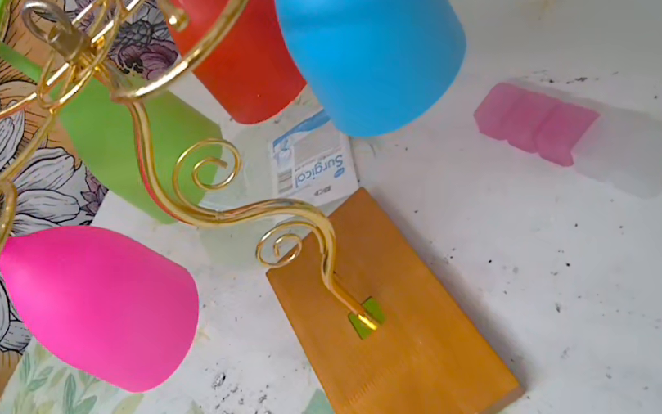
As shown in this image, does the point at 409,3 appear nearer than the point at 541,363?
Yes

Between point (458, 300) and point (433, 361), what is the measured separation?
0.184ft

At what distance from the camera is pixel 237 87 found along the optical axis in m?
0.36

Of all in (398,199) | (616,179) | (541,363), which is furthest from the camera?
(398,199)

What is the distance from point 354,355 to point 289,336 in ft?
0.28

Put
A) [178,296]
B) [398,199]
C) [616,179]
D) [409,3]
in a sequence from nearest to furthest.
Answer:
[409,3] < [178,296] < [616,179] < [398,199]

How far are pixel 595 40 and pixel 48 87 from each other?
1.397 feet

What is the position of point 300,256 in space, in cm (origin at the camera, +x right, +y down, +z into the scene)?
(-3.3, 4.5, 52.0)

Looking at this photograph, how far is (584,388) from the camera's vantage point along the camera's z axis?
0.38m

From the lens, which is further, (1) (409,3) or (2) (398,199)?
(2) (398,199)

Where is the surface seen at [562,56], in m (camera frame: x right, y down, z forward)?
(0.181, -0.112, 0.505)

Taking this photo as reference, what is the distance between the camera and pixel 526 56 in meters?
0.52

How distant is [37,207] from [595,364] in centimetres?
69.0

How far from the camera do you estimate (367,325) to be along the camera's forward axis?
0.45 m

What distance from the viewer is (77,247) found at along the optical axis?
27.8cm

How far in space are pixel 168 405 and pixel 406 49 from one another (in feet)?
1.39

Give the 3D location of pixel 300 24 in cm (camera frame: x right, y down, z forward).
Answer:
(-1.8, -8.1, 27.6)

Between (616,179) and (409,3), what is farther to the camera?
(616,179)

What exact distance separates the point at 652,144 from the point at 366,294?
0.714 ft

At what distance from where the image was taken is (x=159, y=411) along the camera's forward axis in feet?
1.79

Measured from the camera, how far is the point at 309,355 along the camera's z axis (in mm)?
467

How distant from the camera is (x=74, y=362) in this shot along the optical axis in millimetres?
283

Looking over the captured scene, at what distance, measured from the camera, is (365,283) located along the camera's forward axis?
47.2 cm
